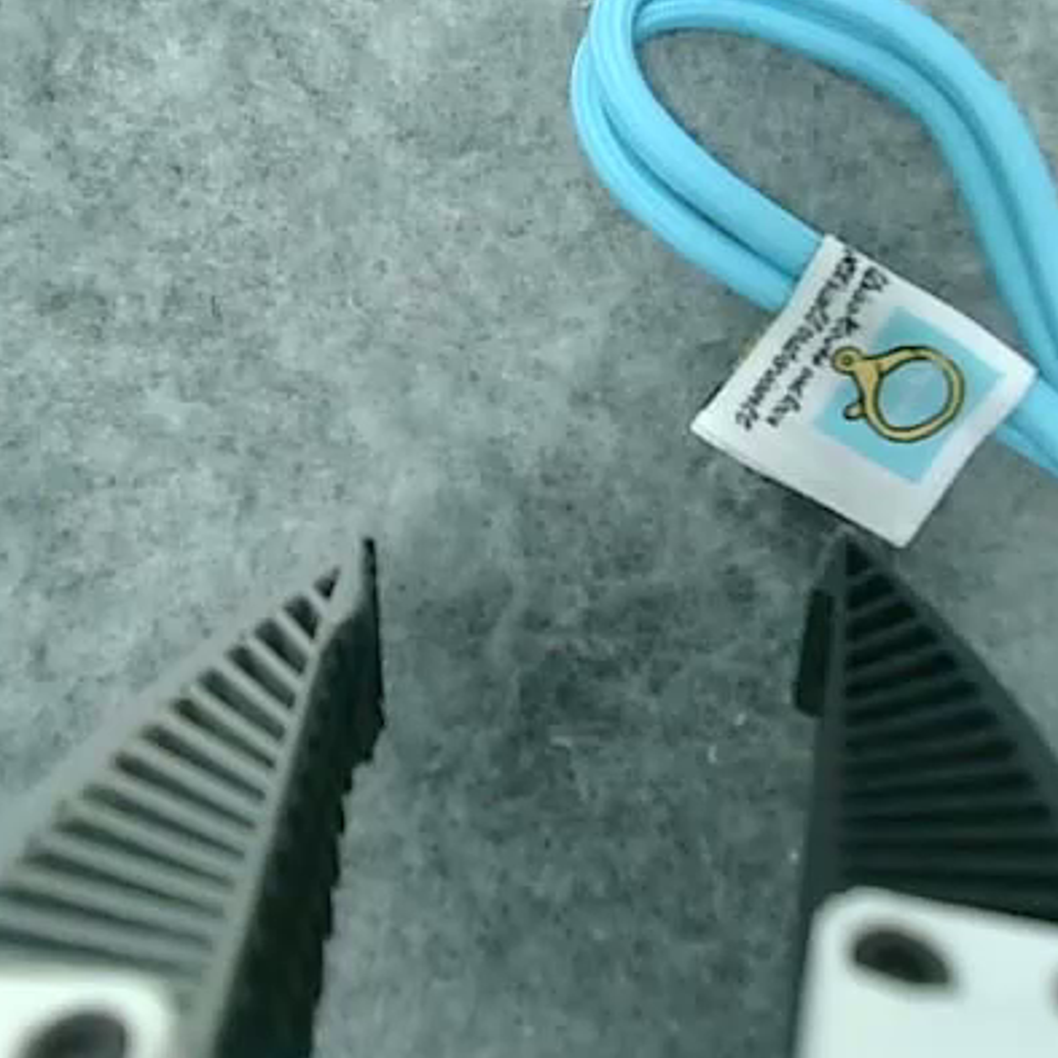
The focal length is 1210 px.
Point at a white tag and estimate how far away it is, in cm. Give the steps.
Pixel: (874, 385)
Opposite edges: (800, 489), (937, 299)
Span in the image = √((937 - 800)² + (489 - 299)²) = 234 px
True span ≈ 2.6 cm
Depth = focal length · true span / span in the image = 1210 · 2.6 / 234 = 13.4 cm
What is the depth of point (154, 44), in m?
0.152
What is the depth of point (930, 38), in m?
0.144
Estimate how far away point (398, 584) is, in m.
0.142
